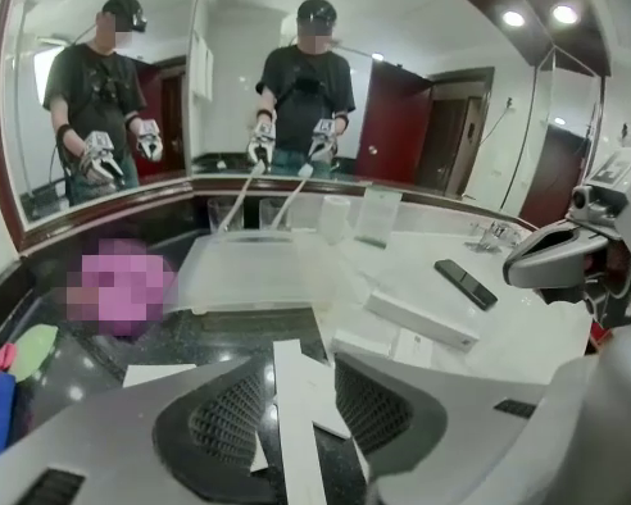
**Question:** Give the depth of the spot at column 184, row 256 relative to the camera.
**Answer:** 34.5 centimetres.

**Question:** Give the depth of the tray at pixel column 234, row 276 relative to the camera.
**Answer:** 26.7 centimetres.

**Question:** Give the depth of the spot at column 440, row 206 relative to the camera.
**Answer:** 60.1 centimetres.

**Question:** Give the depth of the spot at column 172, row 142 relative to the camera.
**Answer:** 182.9 centimetres.

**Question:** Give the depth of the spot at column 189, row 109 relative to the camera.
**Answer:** 30.3 centimetres.

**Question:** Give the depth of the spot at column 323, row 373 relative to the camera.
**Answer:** 19.3 centimetres.

